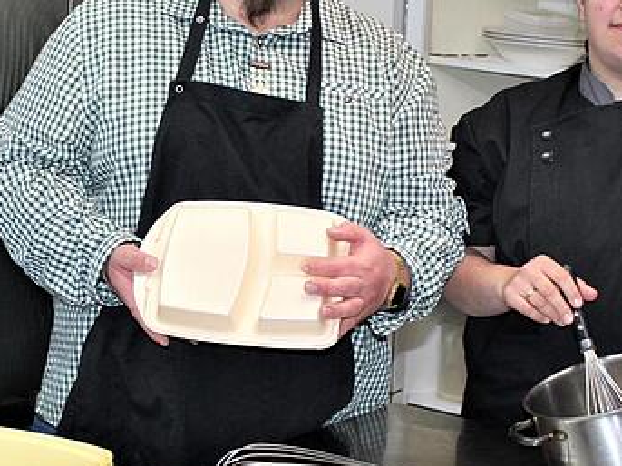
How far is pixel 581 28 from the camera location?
320 cm

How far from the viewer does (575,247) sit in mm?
2109

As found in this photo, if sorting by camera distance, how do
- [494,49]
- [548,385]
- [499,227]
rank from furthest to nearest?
[494,49] → [499,227] → [548,385]

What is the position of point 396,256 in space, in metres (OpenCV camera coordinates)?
(0.10, 0.03, 1.81)

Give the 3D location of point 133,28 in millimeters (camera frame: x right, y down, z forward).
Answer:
(-232, -268, 1924)

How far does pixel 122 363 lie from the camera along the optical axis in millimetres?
1850

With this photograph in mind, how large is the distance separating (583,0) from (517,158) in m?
0.24

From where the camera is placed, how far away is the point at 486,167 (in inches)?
85.3

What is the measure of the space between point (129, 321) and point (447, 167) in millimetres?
494

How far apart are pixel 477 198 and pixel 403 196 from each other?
0.23 metres

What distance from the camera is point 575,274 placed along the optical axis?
6.94 ft

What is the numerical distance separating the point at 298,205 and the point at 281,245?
0.26m

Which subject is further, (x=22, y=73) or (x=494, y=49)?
(x=494, y=49)

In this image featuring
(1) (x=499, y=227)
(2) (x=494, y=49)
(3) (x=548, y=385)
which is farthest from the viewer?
(2) (x=494, y=49)

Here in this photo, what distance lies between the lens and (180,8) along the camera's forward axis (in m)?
1.95

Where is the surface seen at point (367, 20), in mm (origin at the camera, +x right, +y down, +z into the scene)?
(78, -295, 2065)

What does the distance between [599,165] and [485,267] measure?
0.24 meters

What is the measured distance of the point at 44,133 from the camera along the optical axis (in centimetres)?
190

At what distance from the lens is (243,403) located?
186 centimetres

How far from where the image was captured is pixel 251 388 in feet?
6.11

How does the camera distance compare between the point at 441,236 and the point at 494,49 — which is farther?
the point at 494,49

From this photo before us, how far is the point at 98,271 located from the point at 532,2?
1.99 m
